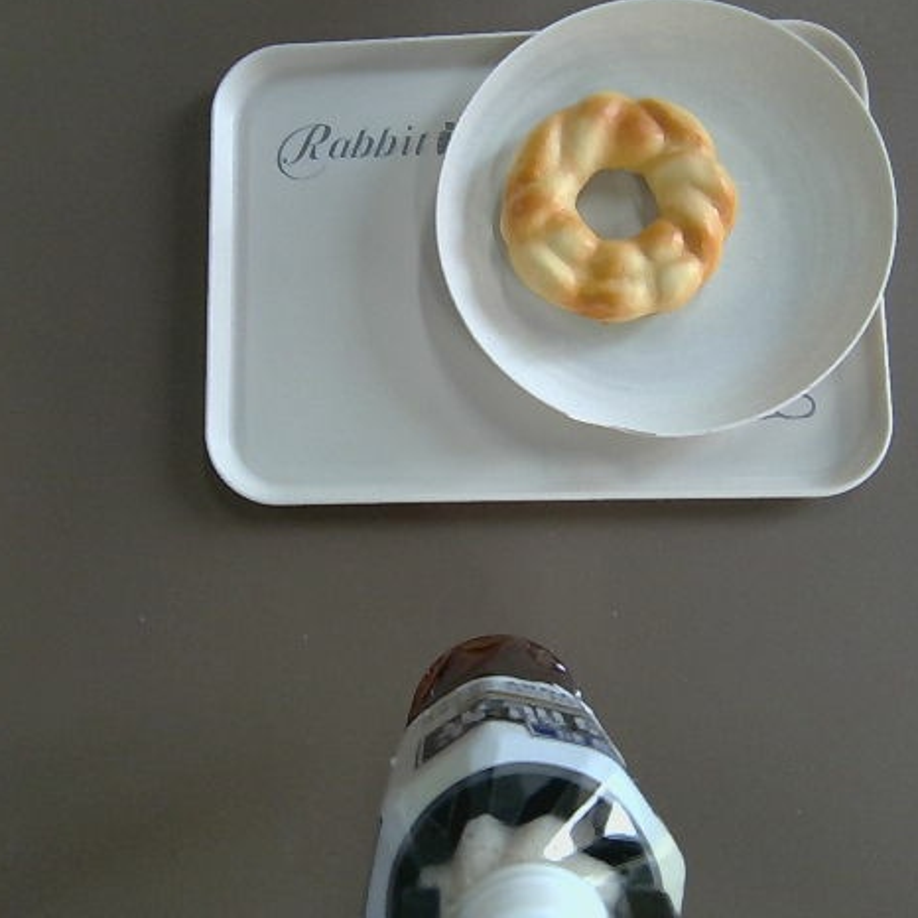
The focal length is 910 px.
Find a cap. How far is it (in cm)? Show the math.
Pixel: (536, 889)
Opposite edges: (469, 890), (595, 890)
Apparent size = 595 − 469 = 126 px
Real size ≈ 2.2 cm
Distance = focal length × real size / apparent size = 910 × 2.2 / 126 = 15.9 cm
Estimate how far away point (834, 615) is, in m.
0.402
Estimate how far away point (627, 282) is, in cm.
39.6
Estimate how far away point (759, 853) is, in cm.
39.2
